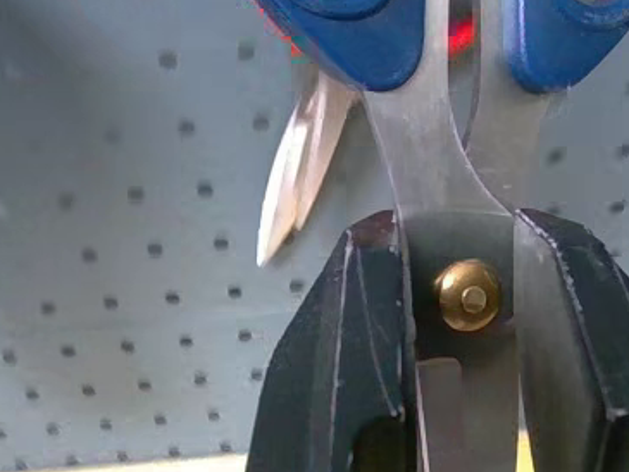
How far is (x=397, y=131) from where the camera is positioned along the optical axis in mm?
91

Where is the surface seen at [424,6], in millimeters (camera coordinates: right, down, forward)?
(14, -30, 87)

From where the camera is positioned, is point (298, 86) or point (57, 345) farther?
point (57, 345)

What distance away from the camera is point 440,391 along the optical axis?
98mm

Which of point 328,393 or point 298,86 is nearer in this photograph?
point 328,393

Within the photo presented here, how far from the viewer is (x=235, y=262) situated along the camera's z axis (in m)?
0.265

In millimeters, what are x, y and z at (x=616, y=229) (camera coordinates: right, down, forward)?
(112, -2, 242)

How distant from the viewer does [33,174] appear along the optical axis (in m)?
0.245

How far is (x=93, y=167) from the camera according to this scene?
0.241 meters

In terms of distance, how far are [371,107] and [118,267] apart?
20.1 centimetres

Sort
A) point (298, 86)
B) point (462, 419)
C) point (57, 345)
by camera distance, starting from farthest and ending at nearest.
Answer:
point (57, 345)
point (298, 86)
point (462, 419)

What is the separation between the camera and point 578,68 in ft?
0.289

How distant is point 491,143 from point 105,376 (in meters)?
0.261

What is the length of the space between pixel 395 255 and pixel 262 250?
175 millimetres

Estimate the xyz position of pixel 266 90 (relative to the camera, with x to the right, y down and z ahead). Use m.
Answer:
(-0.015, -0.046, 0.213)

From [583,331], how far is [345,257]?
0.030m

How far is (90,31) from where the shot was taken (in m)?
0.208

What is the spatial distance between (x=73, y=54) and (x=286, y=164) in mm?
74

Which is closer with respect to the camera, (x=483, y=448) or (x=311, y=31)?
(x=311, y=31)

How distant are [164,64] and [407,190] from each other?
140 mm

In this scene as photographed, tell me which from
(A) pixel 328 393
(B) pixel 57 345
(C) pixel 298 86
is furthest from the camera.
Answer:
(B) pixel 57 345

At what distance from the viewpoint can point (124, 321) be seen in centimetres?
29.2

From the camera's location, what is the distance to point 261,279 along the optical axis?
0.270m
